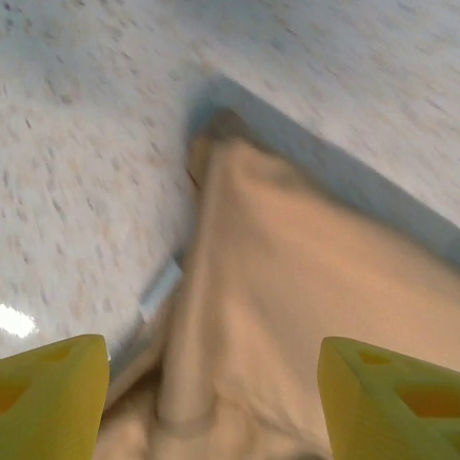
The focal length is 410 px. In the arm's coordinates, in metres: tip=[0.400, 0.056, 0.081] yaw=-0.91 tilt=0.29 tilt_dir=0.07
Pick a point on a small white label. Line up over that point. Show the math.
Small white label: at (160, 292)
Where the gripper would land: (184, 252)
Error right in the picture ≈ -0.010 m
Error up in the picture ≈ -0.016 m
Picture right, in the arm's axes = (cos(yaw), sin(yaw)) = (cos(-0.91), sin(-0.91)) = (0.614, -0.790)
Picture up, in the arm's axes = (-sin(yaw), cos(yaw)) = (0.790, 0.614)
Move = error right × picture right + error up × picture up = -0.010 × (0.614, -0.790) + (-0.016) × (0.790, 0.614) = (-0.019, -0.002) m
New position = tip + move = (0.400, 0.056) + (-0.019, -0.002) = (0.381, 0.054) m
Distance to move = √((-0.019)² + (-0.002)²) = 0.019 m
Lined up before moving (within 0.02 m)? 0.019 < 0.02, so yes
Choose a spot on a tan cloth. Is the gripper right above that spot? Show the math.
Tan cloth: at (313, 292)
Where the gripper would land: (184, 252)
Error right in the picture ≈ 0.055 m
Error up in the picture ≈ -0.020 m
Picture right, in the arm's axes = (cos(yaw), sin(yaw)) = (cos(-0.91), sin(-0.91)) = (0.614, -0.790)
Picture up, in the arm's axes = (-sin(yaw), cos(yaw)) = (0.790, 0.614)
Move = error right × picture right + error up × picture up = 0.055 × (0.614, -0.790) + (-0.020) × (0.790, 0.614) = (0.018, -0.056) m
New position = tip + move = (0.400, 0.056) + (0.018, -0.056) = (0.418, 0.000) m
Distance to move = √(0.018² + (-0.056)²) = 0.059 m
Lined up (within 0.02 m)? 0.059 ≥ 0.02, so no
